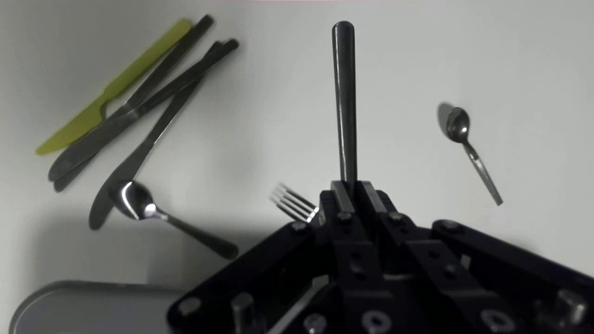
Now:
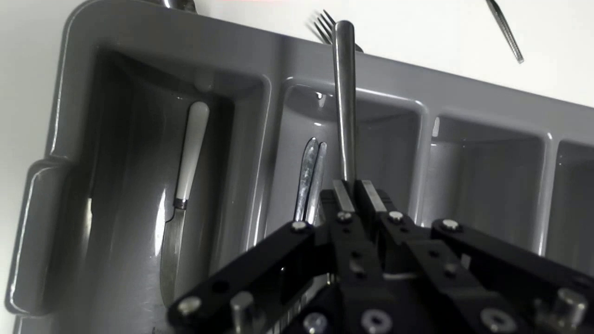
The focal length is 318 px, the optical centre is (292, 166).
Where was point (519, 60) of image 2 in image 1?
[499, 203]
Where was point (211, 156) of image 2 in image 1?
out of view
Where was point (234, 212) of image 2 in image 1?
out of view
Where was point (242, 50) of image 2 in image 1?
hidden
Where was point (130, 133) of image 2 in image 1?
out of view
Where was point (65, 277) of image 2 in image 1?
out of view
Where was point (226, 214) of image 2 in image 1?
out of view
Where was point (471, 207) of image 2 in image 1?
out of view
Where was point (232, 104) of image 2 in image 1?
hidden
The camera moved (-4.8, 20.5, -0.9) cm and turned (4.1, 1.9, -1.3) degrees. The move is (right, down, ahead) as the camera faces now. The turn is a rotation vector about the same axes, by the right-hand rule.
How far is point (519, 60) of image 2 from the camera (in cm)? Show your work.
Same point in image 1: (499, 203)
Lens distortion: small
With the camera's turn undone = (499, 203) rotated by (-4.1, -1.9, 1.3) degrees = (485, 230)
Shift in y = 230 - 60 = 170 px
Pixels from centre = 230 - 166 = 64 px
Depth = (focal length · move down - pixels from centre · move ahead) / shift = (318 · 20.5 - 64 · (-0.9)) / 170 = (6519 - (-57.6)) / 170 = 6576.6 / 170 = 38.7 cm
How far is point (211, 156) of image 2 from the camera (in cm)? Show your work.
Same point in image 1: out of view, so can't triangulate
Estimated depth ≈ 30.9 cm
